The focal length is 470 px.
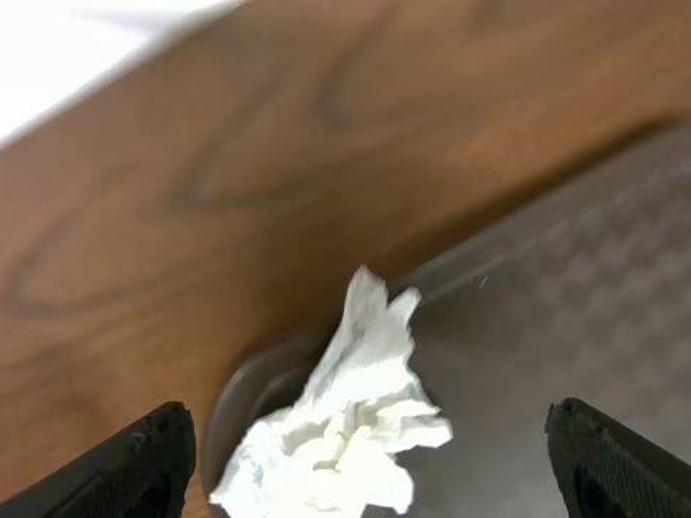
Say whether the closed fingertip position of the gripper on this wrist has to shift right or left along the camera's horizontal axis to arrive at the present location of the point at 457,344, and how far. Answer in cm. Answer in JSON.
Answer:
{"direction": "right", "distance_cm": 4.8}

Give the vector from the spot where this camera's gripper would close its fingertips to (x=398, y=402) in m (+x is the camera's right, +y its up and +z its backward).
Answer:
(0.018, -0.025, -0.097)

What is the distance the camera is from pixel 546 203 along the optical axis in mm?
220

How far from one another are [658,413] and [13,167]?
374mm

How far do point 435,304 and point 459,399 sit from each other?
0.045m

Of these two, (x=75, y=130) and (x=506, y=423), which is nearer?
(x=506, y=423)

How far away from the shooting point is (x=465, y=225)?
0.753 feet

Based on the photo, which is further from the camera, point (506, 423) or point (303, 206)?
point (303, 206)

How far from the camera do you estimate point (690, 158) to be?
0.212 meters

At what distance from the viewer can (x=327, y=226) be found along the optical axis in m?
0.245

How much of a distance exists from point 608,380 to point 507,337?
0.046 meters

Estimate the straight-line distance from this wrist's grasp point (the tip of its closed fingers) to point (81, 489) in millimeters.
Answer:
51

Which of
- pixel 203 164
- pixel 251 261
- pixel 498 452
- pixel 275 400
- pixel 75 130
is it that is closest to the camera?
pixel 498 452

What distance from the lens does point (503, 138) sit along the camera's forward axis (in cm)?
23.7

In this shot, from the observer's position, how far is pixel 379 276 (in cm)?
23.2

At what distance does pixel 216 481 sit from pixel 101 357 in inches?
3.68

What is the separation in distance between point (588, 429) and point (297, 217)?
7.50 inches

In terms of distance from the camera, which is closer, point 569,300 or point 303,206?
point 569,300

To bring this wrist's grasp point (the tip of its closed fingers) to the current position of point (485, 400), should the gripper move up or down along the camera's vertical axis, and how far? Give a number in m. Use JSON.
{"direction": "down", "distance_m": 0.030}

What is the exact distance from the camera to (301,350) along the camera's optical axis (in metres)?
0.224

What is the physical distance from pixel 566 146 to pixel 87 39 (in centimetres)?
27.2

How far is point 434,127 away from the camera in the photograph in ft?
0.808

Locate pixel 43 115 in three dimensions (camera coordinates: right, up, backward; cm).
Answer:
(-18.9, 9.0, -30.1)

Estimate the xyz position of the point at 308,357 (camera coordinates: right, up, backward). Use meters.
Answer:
(-0.017, -0.047, -0.223)

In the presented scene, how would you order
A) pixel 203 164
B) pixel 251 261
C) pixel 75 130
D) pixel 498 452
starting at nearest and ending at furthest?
pixel 498 452, pixel 251 261, pixel 203 164, pixel 75 130

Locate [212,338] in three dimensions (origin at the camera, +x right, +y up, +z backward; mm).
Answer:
(-68, -41, -242)

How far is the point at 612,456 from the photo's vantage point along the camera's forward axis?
7.0 cm
